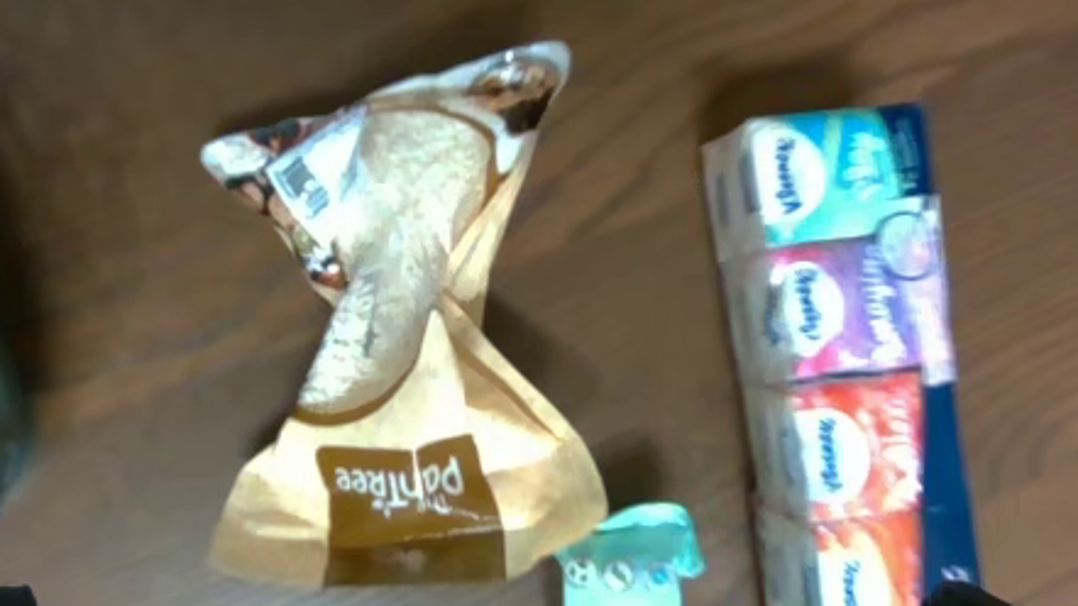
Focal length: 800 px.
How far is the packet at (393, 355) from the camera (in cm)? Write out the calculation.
Real size ≈ 18.6 cm
Opposite edges: (372, 93), (412, 580)
Apparent size = √((412 - 372)² + (580 - 93)²) = 489 px
Distance from the camera = focal length × real size / apparent size = 800 × 18.6 / 489 = 30.4 cm
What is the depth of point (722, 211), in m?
0.34
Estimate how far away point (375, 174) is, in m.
0.30
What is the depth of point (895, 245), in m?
0.30
